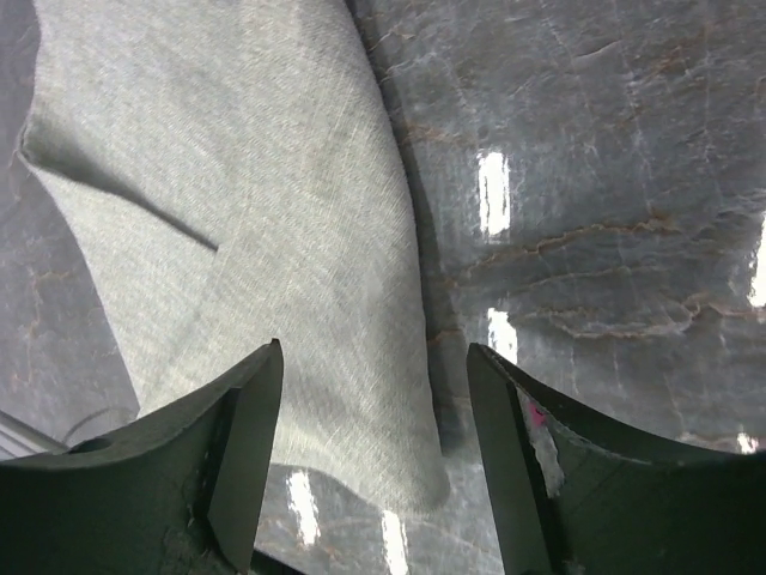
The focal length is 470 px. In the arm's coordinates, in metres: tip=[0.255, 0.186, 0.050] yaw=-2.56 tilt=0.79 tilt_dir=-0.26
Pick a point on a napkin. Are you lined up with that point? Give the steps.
Napkin: at (239, 181)
Going straight down, the gripper lands at: (419, 325)
Error right in the picture ≈ -0.093 m
Error up in the picture ≈ 0.048 m
Picture right, in the arm's axes = (cos(yaw), sin(yaw)) = (cos(-2.56), sin(-2.56)) = (-0.836, -0.549)
Picture up, in the arm's axes = (-sin(yaw), cos(yaw)) = (0.549, -0.836)
Move = error right × picture right + error up × picture up = -0.093 × (-0.836, -0.549) + 0.048 × (0.549, -0.836) = (0.104, 0.011) m
New position = tip + move = (0.255, 0.186) + (0.104, 0.011) = (0.359, 0.197) m
Length of the move = √(0.104² + 0.011²) = 0.105 m
Lined up (within 0.02 m)? 0.105 ≥ 0.02, so no
